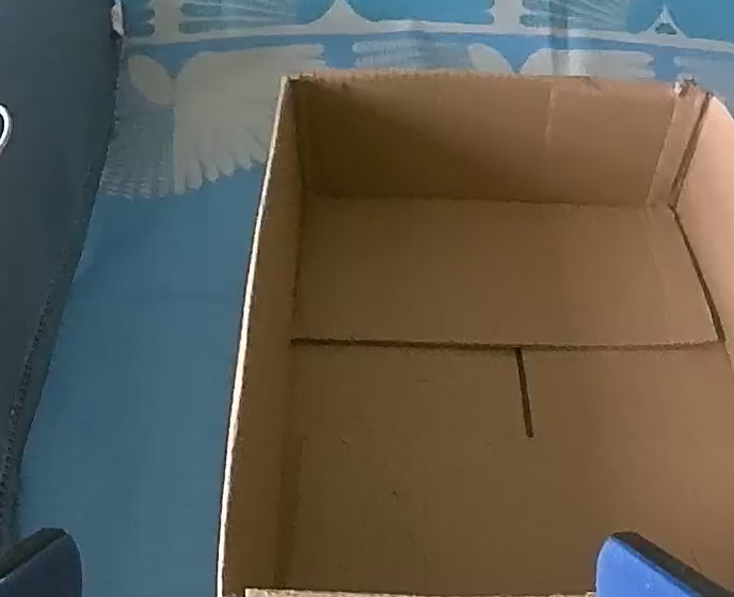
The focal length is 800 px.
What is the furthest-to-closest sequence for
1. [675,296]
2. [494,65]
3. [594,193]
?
[494,65] > [594,193] > [675,296]

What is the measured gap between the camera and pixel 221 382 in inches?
19.17

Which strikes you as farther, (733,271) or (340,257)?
(340,257)

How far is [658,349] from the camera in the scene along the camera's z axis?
0.466 m

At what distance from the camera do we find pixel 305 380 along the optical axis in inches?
17.82

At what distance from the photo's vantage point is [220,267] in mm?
554

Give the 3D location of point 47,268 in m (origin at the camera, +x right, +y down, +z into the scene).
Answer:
(-0.215, -0.022, 0.507)

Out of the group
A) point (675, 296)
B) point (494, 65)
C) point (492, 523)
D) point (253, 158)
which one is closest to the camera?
point (492, 523)

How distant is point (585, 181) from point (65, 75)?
39.3cm

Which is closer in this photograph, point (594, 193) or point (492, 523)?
point (492, 523)

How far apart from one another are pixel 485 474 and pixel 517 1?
45.3 centimetres

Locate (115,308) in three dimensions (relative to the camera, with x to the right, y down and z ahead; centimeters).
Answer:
(-17.5, 0.6, 53.5)

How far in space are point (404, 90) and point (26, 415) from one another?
0.316 metres

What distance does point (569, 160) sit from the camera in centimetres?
52.9

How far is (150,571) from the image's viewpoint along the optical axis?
0.401 metres

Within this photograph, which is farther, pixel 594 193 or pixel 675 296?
pixel 594 193

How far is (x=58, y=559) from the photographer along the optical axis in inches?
4.75

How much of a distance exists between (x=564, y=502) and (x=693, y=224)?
0.231 meters

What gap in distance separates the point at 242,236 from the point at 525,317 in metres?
0.214

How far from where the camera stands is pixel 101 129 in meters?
0.622

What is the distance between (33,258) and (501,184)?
1.049ft

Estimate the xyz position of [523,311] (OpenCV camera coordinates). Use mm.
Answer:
(97, 7, 489)

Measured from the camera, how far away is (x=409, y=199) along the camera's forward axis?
555 millimetres
